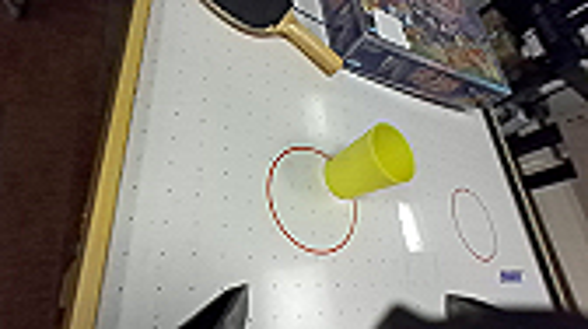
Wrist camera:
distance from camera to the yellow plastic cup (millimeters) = 315
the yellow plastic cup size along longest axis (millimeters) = 96
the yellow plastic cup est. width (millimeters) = 50
